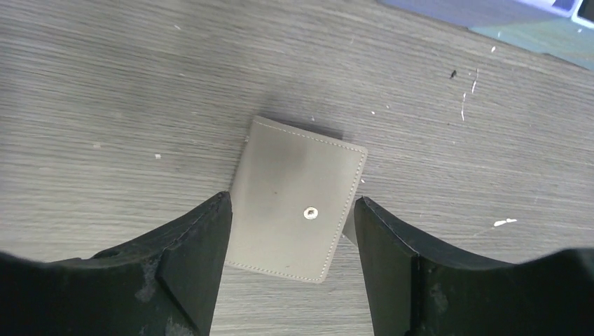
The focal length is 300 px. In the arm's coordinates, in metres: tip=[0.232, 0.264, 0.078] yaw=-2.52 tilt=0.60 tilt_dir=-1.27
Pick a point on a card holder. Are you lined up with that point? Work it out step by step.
Card holder: at (300, 169)
Going straight down, the gripper lands at: (277, 171)
Gap right in the picture ~ 0.014 m
Gap up in the picture ~ 0.001 m
Picture right, in the arm's axes = (cos(yaw), sin(yaw)) = (cos(-2.52), sin(-2.52)) = (-0.813, -0.582)
Picture up, in the arm's axes = (-sin(yaw), cos(yaw)) = (0.582, -0.813)
Move = gap right * picture right + gap up * picture up = 0.014 * (-0.813, -0.582) + 0.001 * (0.582, -0.813) = (-0.011, -0.009) m
Goal = tip + move = (0.232, 0.264) + (-0.011, -0.009) = (0.221, 0.255) m
Distance to move = sqrt((-0.011)**2 + (-0.009)**2) = 0.014 m
Lined up (within 0.02 m)? 0.014 < 0.02, so yes
